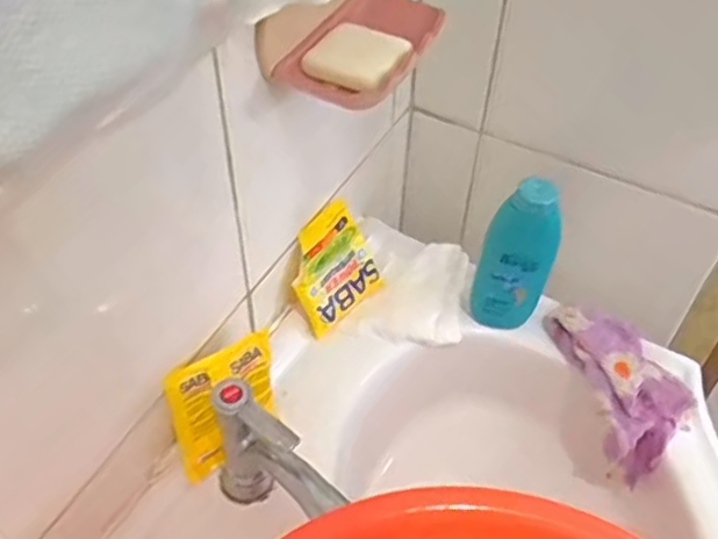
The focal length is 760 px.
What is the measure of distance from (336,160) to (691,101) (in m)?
0.313

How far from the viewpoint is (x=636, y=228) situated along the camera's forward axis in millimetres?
748

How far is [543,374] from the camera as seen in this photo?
69.6 centimetres

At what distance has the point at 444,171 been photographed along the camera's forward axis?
0.816 metres

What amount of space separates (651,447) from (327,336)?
0.948ft

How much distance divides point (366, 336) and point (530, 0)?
0.324m

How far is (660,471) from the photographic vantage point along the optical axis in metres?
0.629

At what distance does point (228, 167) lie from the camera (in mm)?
515

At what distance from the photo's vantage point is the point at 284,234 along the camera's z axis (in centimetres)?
64.1

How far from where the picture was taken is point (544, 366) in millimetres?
690

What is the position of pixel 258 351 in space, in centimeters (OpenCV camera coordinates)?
(-7.7, 6.3, 58.6)

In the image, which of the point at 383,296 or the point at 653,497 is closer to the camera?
the point at 653,497

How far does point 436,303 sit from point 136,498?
0.981 feet

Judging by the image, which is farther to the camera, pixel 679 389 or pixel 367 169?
pixel 367 169

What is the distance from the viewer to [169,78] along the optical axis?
0.409 meters

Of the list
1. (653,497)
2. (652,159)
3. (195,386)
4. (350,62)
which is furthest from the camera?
(652,159)

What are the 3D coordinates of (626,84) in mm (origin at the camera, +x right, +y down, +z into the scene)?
(235, -163, 669)

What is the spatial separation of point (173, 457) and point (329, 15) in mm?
351

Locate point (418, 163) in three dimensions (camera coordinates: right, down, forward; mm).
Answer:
(65, -115, 824)

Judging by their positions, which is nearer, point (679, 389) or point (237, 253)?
point (237, 253)

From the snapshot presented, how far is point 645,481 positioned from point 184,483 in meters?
0.378

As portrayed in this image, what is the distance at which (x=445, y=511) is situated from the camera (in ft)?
1.546

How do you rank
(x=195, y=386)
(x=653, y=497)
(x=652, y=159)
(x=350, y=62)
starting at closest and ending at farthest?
1. (x=350, y=62)
2. (x=195, y=386)
3. (x=653, y=497)
4. (x=652, y=159)
